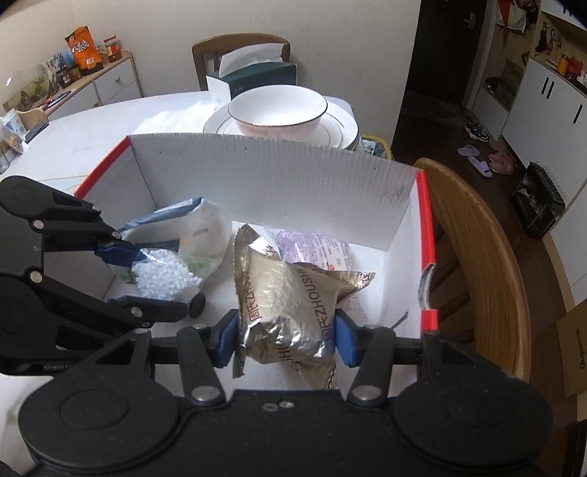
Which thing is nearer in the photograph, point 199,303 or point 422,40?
point 199,303

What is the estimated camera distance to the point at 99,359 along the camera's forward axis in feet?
0.205

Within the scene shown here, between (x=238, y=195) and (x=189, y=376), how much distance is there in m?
0.219

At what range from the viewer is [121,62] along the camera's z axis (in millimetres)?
875

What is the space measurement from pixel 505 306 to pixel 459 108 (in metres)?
2.924

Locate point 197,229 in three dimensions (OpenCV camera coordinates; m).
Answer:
(-0.072, -0.017, 0.212)

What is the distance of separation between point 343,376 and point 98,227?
214 millimetres

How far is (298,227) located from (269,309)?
0.522 feet

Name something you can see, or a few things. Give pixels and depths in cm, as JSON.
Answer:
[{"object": "green tissue box", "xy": [257, 73], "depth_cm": 39.4}, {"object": "silver foil snack bag", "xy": [286, 301], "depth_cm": 13.2}, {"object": "white bowl", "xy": [281, 110], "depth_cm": 31.5}]

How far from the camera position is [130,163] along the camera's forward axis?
24.1cm

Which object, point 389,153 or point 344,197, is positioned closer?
point 344,197

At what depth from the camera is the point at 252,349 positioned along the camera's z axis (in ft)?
0.407

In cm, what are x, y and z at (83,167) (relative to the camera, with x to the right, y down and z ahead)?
(-37.9, -15.4, 38.5)

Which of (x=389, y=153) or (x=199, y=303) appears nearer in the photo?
(x=199, y=303)

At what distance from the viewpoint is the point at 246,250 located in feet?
0.503

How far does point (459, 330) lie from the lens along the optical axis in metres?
0.313

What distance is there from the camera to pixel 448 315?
342 mm

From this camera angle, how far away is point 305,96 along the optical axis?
12.04 inches
